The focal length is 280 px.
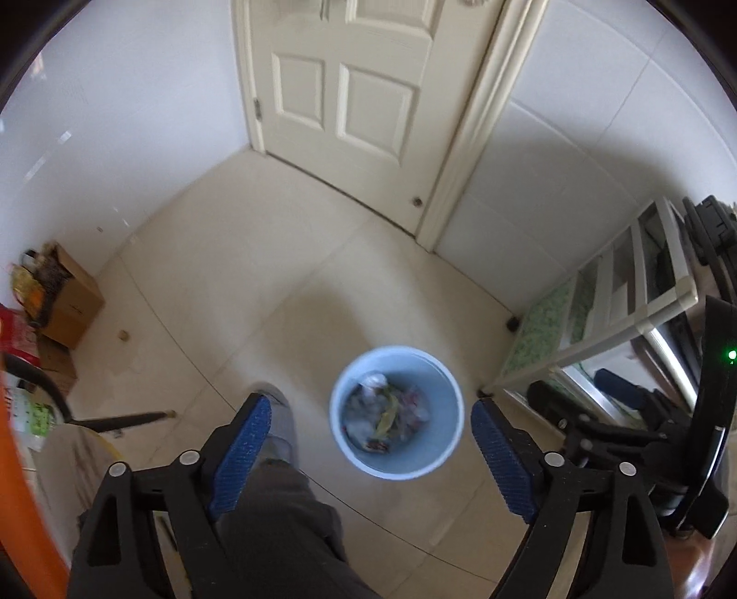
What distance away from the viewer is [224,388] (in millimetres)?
704

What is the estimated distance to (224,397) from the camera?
27.43 inches

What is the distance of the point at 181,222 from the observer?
880mm
